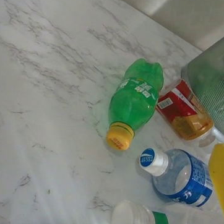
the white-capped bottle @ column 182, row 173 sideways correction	115 mm to the right
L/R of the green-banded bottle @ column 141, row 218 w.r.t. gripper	right
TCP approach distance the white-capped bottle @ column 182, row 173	133 mm
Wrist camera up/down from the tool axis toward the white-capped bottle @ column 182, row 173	down
